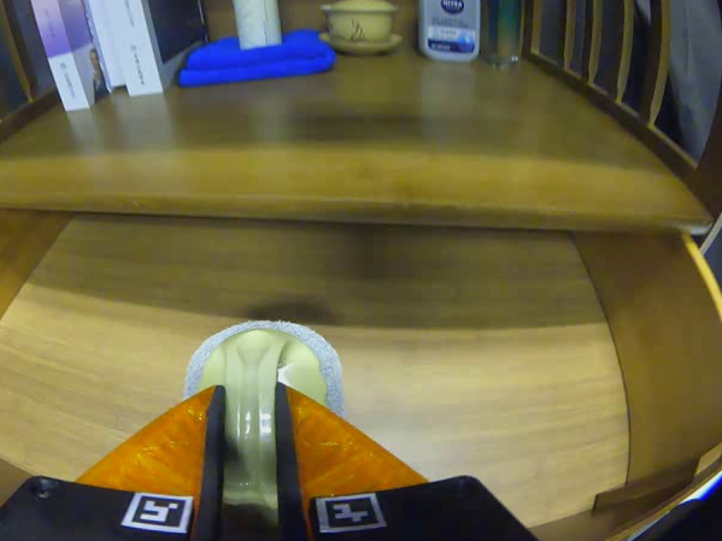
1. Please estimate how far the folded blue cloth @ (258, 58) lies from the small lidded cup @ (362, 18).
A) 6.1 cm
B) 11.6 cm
B)
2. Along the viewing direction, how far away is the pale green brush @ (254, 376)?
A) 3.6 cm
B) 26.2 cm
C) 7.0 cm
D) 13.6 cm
D)
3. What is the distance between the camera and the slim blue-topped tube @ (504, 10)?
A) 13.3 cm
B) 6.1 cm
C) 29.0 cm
C)
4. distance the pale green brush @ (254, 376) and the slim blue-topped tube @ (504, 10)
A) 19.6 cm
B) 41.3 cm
B)
